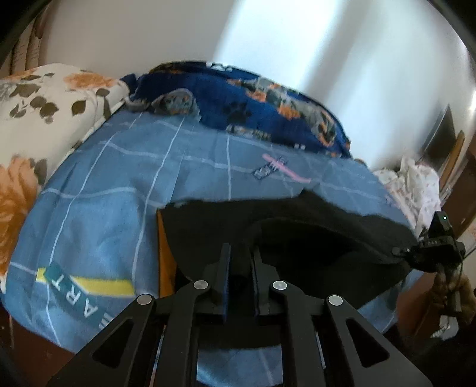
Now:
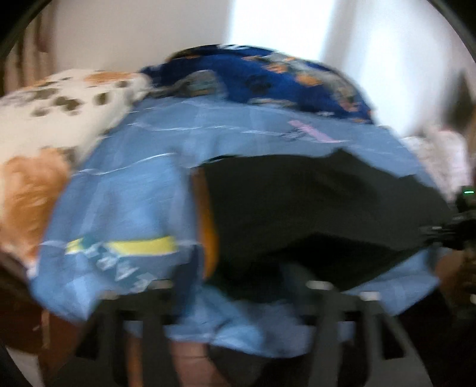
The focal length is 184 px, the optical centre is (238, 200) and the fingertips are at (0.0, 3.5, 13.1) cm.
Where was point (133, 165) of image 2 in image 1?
[100, 193]
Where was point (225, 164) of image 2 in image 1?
[190, 209]
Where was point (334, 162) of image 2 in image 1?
[300, 204]
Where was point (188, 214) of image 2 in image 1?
[149, 258]
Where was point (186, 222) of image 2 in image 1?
[146, 268]
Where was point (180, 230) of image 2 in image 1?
[141, 274]
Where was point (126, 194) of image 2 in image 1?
[91, 226]
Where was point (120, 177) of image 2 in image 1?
[86, 206]
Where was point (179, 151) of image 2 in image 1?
[146, 184]
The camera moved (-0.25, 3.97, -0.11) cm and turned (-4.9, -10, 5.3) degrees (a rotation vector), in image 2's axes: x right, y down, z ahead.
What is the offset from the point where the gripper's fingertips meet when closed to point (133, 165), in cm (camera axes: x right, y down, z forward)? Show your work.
Match in image 1: (100, 193)
Lens distortion: too large to triangulate
Estimated depth ≈ 23.3 cm
Right of the camera ≈ -15.4 cm
Down from the camera ≈ -5.2 cm
From the fingertips = (right, down, depth) − fingertips = (-15.4, -5.2, 23.3) − (0.0, 3.5, 13.1) = (-15.4, -8.7, 10.2) cm
Between the fingers? no
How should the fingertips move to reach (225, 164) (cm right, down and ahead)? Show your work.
Match in image 1: (190, 209)
Lens distortion: small
With the camera's turn undone = (190, 209) rotated by (4.9, 10, -5.3) degrees = (223, 196)
Parallax in y = 196 − 164 = 32 px
Pixels from centre = 196 − 200 = -4 px
Depth = (focal length × move down − pixels from centre × move ahead) ÷ parallax = (184 × 3.97 − (-4) × (-0.11)) ÷ 32 = (730.48 − 0.44) ÷ 32 = 730.04 ÷ 32 = 22.8 cm
Right of the camera ≈ -1.7 cm
Down from the camera ≈ -4.6 cm
From the fingertips = (right, down, depth) − fingertips = (-1.7, -4.6, 22.8) − (0.0, 3.5, 13.1) = (-1.7, -8.1, 9.7) cm
Between the fingers? no
